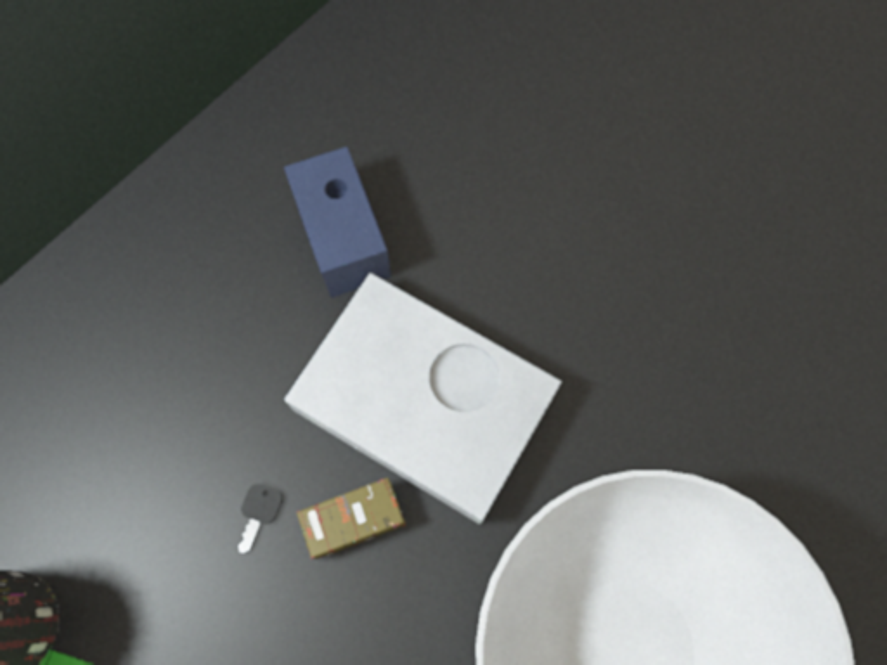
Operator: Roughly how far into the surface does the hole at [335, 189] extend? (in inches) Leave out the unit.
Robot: 0.6
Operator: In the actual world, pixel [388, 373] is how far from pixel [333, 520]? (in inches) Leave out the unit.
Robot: 3.9
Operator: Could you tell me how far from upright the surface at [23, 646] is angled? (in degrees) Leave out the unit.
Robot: 0
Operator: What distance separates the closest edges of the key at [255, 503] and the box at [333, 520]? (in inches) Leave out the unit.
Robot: 0.6
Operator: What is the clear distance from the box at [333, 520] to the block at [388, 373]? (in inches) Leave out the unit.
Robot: 0.3
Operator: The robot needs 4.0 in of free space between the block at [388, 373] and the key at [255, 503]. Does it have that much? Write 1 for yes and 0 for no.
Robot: 0
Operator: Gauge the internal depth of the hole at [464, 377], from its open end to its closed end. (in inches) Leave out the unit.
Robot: 0.3
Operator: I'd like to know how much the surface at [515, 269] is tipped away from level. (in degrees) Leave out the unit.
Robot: 0
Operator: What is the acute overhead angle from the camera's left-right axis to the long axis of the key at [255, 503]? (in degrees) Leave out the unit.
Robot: 71
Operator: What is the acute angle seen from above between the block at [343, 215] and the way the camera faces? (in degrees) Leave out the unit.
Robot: 21
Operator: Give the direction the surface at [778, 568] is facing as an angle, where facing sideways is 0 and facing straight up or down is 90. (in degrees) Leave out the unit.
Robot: 18
